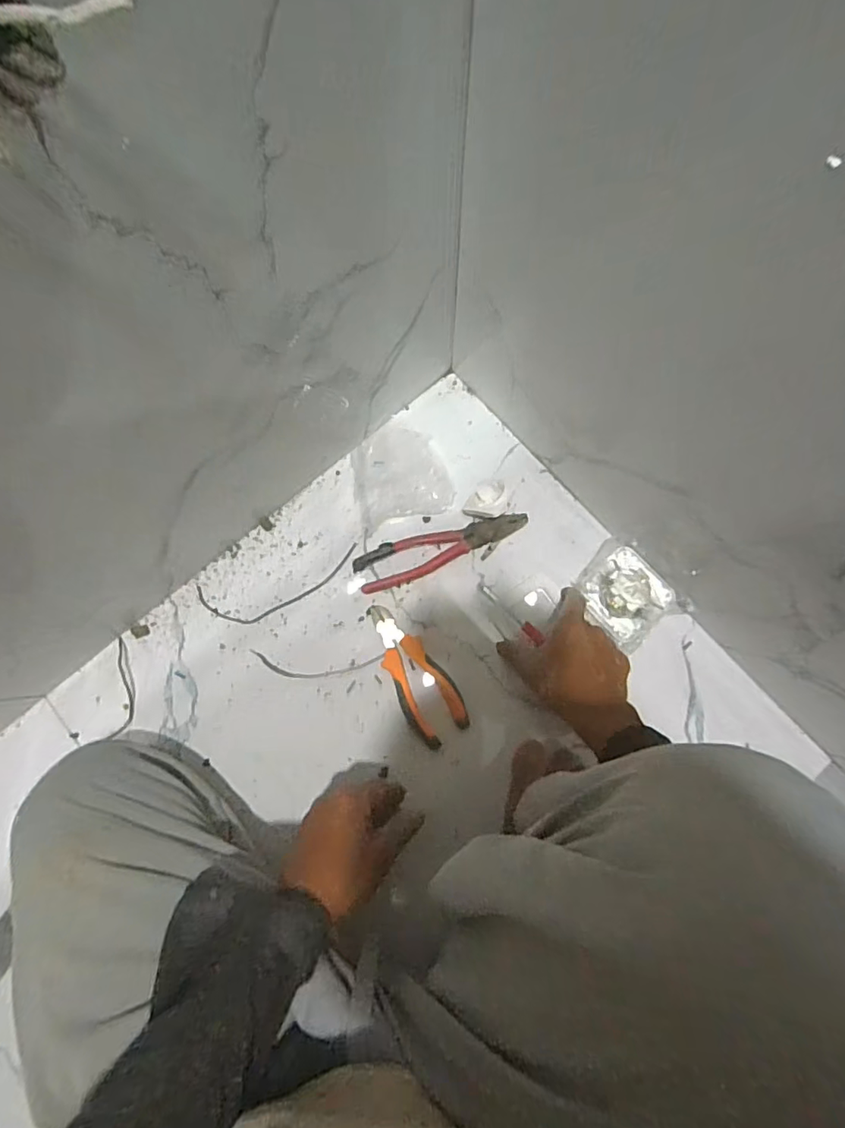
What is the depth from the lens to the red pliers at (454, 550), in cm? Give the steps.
Edges: (353, 572), (526, 524)
Real size across the view ≈ 19.7 cm
Apparent size = √((526 - 353)² + (572 - 524)²) = 180 px
Focal length ≈ 540 px
Depth = focal length × real size / apparent size = 540 × 19.7 / 180 = 59.1 cm
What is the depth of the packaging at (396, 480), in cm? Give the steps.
Edges: (390, 424), (420, 516)
Real size across the view ≈ 10.9 cm
Apparent size = √((420 - 390)² + (516 - 424)²) = 97 px
Depth = focal length × real size / apparent size = 540 × 10.9 / 97 = 60.7 cm
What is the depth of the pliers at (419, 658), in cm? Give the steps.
Edges: (370, 606), (441, 748)
Real size across the view ≈ 16.8 cm
Apparent size = √((441 - 370)² + (748 - 606)²) = 159 px
Depth = focal length × real size / apparent size = 540 × 16.8 / 159 = 57.1 cm
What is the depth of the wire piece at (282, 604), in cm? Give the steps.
Edges: (197, 598), (350, 559)
Real size across the view ≈ 17.7 cm
Apparent size = √((350 - 197)² + (598 - 559)²) = 158 px
Depth = focal length × real size / apparent size = 540 × 17.7 / 158 = 60.5 cm
